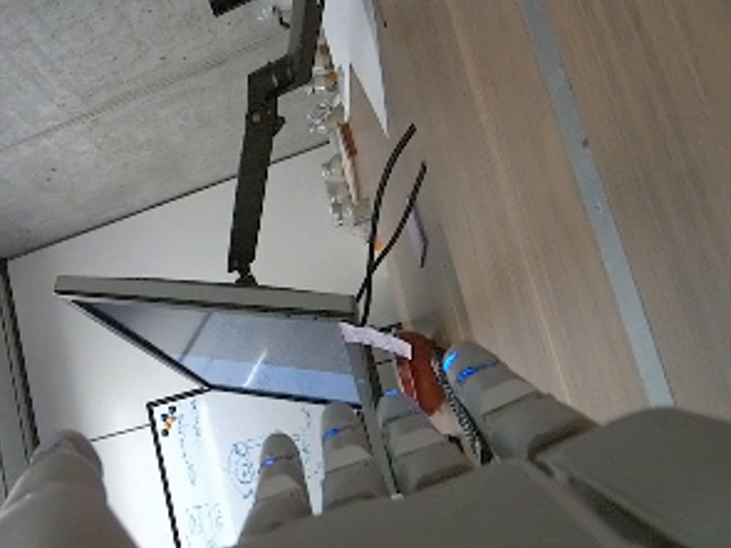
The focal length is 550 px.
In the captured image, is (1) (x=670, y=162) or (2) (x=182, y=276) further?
(2) (x=182, y=276)

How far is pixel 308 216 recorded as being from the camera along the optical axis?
2.377m

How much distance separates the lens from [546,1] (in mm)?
291

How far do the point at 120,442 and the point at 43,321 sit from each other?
2.073 feet

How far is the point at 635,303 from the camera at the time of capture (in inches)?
10.67

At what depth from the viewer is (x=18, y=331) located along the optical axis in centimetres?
217.8

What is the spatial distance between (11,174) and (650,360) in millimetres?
2006

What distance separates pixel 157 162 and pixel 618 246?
2.025m

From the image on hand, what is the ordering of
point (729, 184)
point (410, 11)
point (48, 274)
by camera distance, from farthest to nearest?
point (48, 274) → point (410, 11) → point (729, 184)

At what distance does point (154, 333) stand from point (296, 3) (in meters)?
0.440

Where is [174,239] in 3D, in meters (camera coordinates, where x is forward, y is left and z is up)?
(2.315, 0.827, 0.148)

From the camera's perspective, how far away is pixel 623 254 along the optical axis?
274mm

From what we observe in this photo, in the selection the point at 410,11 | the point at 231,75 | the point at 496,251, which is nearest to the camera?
the point at 496,251

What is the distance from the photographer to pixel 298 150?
2.429m

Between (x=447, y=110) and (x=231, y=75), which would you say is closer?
(x=447, y=110)

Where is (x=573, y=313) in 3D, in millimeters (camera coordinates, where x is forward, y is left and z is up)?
(332, -102, -22)

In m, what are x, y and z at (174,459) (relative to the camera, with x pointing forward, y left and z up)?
(1.887, 0.697, -0.632)

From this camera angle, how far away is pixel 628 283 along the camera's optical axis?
0.897 feet

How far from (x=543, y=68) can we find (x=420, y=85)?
0.234 metres

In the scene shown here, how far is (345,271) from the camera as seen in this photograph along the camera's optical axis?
2.338 meters

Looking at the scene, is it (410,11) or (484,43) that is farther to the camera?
(410,11)

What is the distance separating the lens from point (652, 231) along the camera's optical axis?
9.84 inches

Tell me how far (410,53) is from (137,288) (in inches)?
13.73
